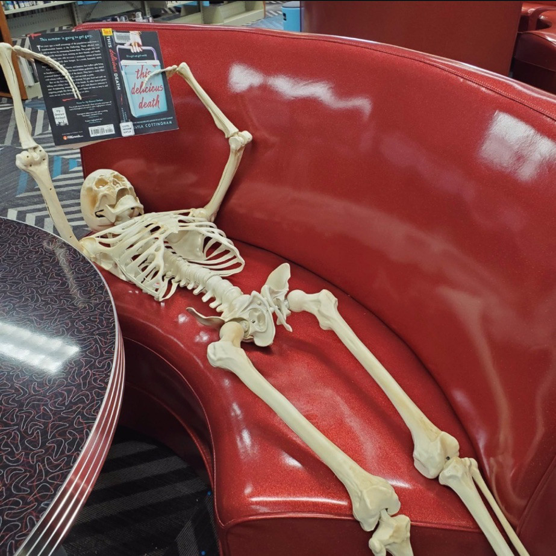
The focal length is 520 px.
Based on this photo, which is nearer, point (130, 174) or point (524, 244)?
point (524, 244)

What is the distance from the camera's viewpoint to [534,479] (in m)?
0.79

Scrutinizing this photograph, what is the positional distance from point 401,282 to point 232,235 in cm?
60

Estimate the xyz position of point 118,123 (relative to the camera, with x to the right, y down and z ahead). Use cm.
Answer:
(-42, -40, 135)

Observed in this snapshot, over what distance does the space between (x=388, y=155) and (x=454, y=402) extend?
0.53 meters

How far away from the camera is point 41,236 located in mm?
1206

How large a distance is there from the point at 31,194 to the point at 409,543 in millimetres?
2680

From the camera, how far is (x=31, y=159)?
1.26 meters

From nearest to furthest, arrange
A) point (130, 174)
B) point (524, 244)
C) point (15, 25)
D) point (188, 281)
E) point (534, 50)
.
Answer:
point (524, 244), point (188, 281), point (130, 174), point (534, 50), point (15, 25)

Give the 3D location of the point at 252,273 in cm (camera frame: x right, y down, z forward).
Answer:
(-7, -1, 138)

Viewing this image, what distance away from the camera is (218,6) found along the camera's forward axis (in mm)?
6402

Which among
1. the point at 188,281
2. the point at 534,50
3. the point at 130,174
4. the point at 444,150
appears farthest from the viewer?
the point at 534,50

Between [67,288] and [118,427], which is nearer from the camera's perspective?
[67,288]

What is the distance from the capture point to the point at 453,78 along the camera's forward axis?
1.03 m

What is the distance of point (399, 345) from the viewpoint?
116 cm

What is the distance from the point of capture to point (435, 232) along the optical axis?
40.1 inches

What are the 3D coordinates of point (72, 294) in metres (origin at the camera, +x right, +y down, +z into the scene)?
(-0.41, 0.03, 1.02)

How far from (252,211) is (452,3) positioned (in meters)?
1.05

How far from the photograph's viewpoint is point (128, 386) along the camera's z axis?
1396 mm

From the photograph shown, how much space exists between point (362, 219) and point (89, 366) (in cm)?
66

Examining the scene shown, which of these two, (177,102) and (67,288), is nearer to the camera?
(67,288)

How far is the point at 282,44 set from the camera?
1337 mm

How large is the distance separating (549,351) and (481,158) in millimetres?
367
